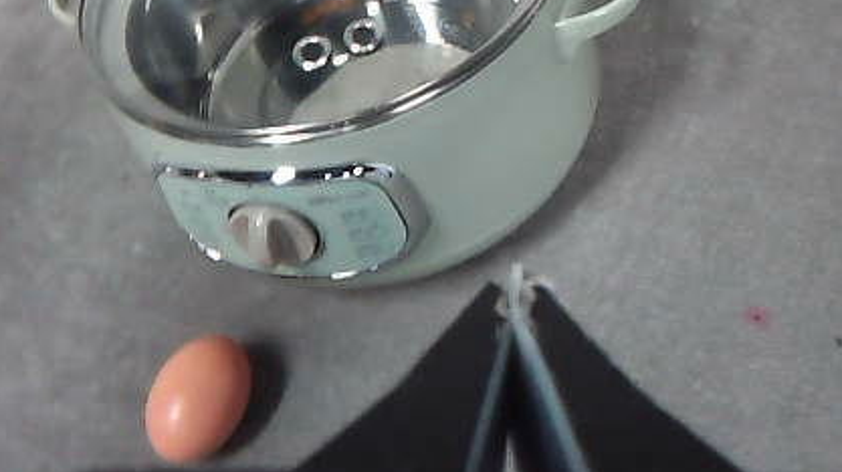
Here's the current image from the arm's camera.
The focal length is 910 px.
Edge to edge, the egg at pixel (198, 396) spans 4.1 centimeters.
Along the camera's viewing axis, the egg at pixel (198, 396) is 40.8 centimeters out.
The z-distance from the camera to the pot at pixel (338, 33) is 53.3 centimeters.
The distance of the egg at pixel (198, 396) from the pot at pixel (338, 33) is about 21.9 centimeters.
